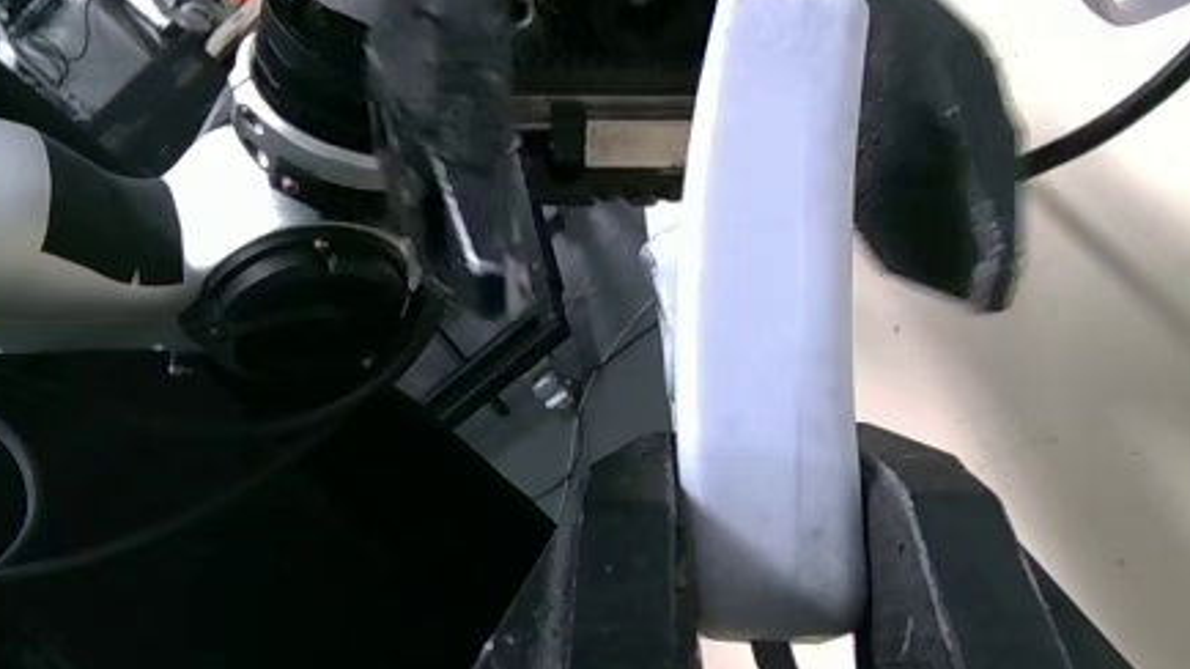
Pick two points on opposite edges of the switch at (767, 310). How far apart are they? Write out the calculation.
Physical size ≈ 1.5 cm
Edges: (667, 310), (851, 311)
Size in pixels = √((851 − 667)² + (311 − 310)²) = 184 px
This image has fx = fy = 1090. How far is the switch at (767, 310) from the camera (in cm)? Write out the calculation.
Distance from the camera = focal length × physical size ÷ size in pixels = 1090 × 1.5 ÷ 184 = 8.9 cm
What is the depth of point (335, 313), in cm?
32.4
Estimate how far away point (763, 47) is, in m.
0.10
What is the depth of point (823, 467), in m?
0.08
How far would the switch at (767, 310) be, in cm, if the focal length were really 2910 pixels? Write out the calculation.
Distance from the camera = focal length × physical size ÷ size in pixels = 2910 × 1.5 ÷ 184 = 23.7 cm
